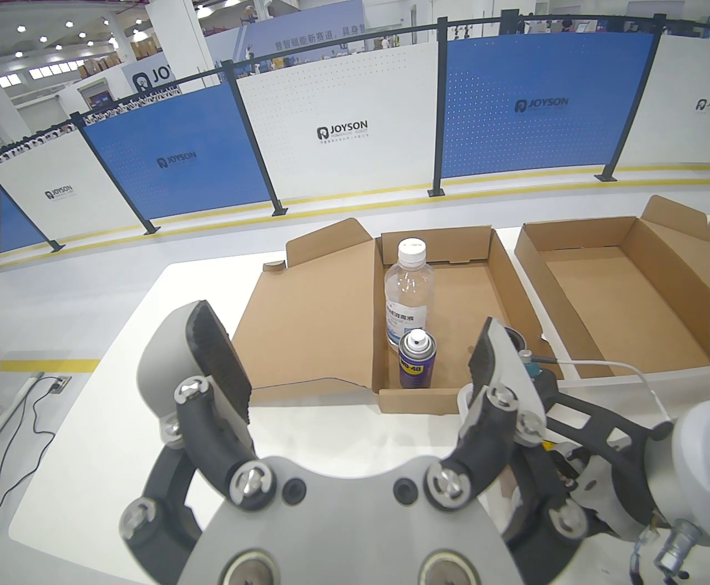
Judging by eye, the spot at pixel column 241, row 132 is 2.10 meters from the camera.
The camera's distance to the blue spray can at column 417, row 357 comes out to 0.30 meters.
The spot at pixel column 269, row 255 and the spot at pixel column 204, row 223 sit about 2.42 meters from each other.
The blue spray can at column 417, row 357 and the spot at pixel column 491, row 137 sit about 2.47 meters from each other.
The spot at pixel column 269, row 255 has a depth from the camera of 0.65 meters.
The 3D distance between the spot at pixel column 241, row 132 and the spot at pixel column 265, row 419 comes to 2.44 meters.
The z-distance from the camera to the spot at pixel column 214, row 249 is 2.26 meters.
